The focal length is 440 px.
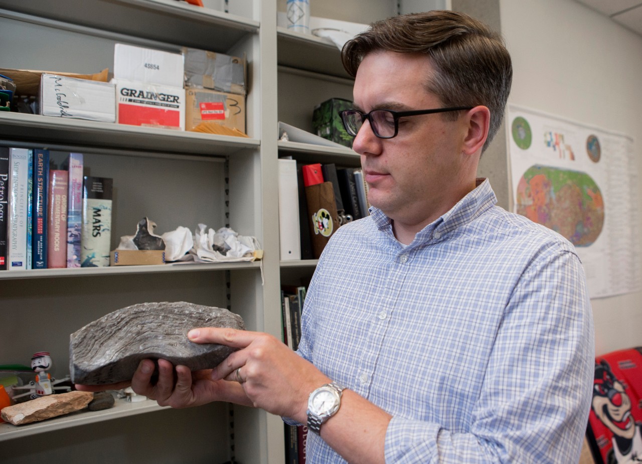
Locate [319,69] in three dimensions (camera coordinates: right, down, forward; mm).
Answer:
(-8, -781, 2117)

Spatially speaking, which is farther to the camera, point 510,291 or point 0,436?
point 0,436

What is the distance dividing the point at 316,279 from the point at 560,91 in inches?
97.5

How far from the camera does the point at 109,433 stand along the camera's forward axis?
162cm

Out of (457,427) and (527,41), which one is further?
(527,41)

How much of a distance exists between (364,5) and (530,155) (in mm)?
1283

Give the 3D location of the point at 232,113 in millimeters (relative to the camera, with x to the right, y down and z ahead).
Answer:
(-334, -446, 1659)

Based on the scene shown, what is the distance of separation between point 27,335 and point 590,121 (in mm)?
3442

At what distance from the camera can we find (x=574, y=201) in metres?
2.85

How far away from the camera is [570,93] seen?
2.90m

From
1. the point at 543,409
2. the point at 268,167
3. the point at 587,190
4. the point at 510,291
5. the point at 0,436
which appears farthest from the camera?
the point at 587,190

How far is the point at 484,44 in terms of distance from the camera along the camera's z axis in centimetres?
94

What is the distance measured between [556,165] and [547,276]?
2338 mm

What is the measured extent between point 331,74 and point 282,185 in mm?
816

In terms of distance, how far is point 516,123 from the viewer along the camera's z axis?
253 centimetres

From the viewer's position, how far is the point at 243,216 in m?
1.74

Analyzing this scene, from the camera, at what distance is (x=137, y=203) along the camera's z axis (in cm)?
171

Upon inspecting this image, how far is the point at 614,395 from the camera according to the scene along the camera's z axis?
8.08ft

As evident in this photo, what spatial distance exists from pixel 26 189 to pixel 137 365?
2.59ft

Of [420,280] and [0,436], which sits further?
[0,436]

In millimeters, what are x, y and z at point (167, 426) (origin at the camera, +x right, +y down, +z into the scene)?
(-607, 770, 1743)

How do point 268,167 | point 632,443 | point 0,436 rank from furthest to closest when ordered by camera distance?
1. point 632,443
2. point 268,167
3. point 0,436

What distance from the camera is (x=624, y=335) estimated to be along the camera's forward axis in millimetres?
3137
